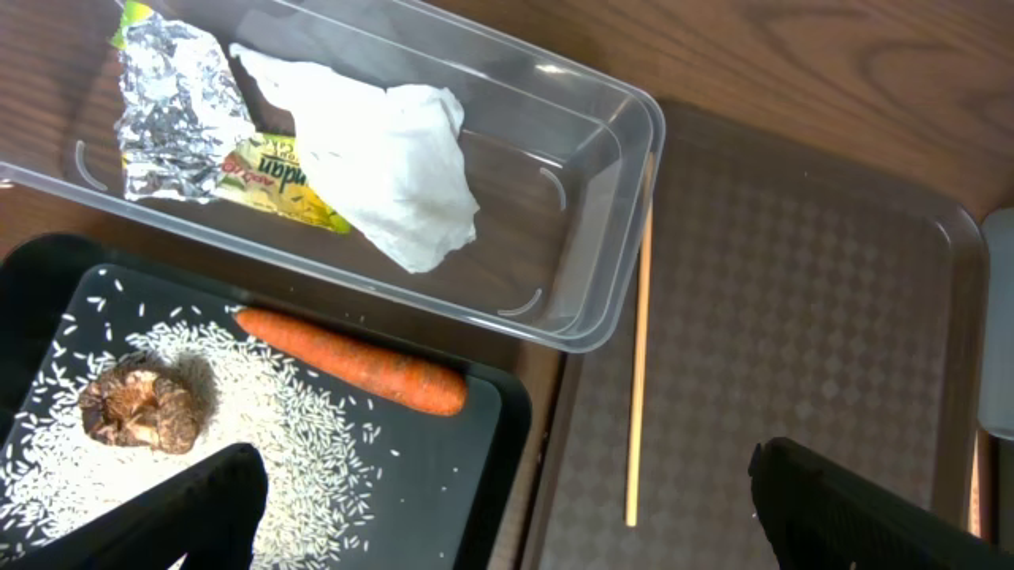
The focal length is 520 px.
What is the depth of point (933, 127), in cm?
40.2
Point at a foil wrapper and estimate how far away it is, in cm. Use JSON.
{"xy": [184, 125], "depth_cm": 28.1}
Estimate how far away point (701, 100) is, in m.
0.368
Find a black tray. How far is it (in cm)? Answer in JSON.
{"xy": [51, 277], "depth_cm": 26.8}
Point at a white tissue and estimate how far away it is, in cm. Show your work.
Position in the image: (382, 160)
Endpoints: (305, 172), (445, 89)
Size in the image = √((445 - 305)² + (172 - 89)²) = 163 px
Real size ≈ 9.3 cm
Depth = focal length · real size / size in the image = 520 · 9.3 / 163 = 29.7 cm
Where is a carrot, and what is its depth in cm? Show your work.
Position in the image: (409, 380)
Endpoints: (240, 325), (464, 399)
Size in the image = √((464 - 240)² + (399 - 325)²) = 236 px
Real size ≈ 13.1 cm
Depth = focal length · real size / size in the image = 520 · 13.1 / 236 = 28.9 cm
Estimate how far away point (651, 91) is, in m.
0.362
